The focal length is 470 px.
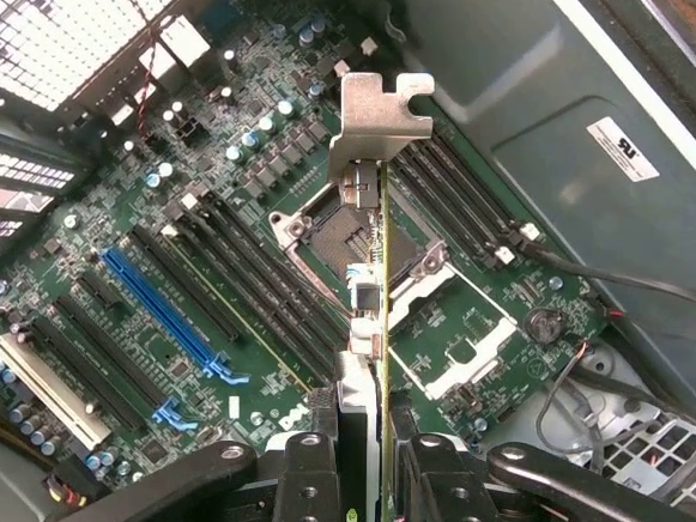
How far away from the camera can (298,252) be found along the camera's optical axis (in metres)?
0.29

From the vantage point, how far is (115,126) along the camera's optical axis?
27.0cm

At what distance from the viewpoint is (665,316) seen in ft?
0.83

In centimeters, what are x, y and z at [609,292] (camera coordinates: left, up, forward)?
(-16.1, -2.0, 29.3)

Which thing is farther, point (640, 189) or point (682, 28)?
point (682, 28)

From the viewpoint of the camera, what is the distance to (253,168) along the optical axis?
283 mm

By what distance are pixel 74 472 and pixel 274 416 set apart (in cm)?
12.2

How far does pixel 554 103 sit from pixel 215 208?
0.616 ft

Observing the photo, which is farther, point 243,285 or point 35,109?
point 243,285

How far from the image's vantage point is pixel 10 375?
272 mm

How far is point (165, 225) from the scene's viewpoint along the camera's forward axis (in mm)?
283

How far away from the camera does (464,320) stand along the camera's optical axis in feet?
0.97

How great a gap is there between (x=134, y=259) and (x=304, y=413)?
0.461 feet

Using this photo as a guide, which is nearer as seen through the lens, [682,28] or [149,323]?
[149,323]

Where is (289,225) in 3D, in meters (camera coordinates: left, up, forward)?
(0.035, 0.021, 0.280)

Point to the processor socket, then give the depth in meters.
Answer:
(343, 222), 0.287 meters

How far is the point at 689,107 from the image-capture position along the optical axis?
14.7cm

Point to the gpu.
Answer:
(381, 319)

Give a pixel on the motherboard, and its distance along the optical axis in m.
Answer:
[191, 210], 0.268 m

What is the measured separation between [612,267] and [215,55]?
0.25m
